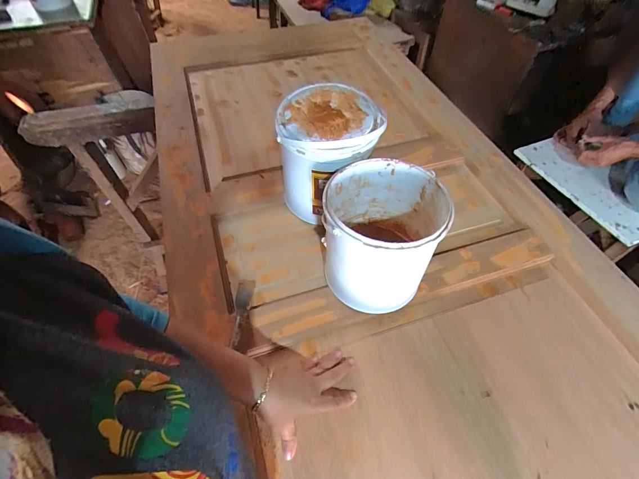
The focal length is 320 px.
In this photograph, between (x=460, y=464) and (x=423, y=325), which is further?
(x=423, y=325)

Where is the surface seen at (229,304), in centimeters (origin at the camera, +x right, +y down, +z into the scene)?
(-15.8, 11.4, 57.1)

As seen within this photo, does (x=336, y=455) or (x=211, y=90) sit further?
(x=211, y=90)

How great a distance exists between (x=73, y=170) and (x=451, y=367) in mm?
1983

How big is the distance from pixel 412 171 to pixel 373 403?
1.187 feet

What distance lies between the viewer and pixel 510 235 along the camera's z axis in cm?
67.0

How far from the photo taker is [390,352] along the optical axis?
0.531 meters

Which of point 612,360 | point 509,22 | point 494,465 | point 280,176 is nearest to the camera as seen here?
point 494,465

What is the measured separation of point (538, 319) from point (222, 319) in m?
0.549

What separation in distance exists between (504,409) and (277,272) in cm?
42.1

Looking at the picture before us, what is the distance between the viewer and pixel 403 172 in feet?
1.737

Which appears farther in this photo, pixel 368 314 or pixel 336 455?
pixel 368 314

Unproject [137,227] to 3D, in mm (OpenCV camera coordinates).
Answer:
(-702, -47, 1252)

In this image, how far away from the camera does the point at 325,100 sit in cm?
56.4

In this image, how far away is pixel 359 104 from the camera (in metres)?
0.571

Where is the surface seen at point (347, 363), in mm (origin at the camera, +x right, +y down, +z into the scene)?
(44, 193, 504)

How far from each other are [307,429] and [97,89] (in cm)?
189.3

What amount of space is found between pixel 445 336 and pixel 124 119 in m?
0.974

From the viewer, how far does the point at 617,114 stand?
1.143 metres

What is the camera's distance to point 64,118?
899mm

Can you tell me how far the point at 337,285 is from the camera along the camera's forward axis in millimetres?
547

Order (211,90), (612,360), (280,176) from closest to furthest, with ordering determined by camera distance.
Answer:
(612,360) → (280,176) → (211,90)

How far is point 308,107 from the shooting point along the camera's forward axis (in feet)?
1.810
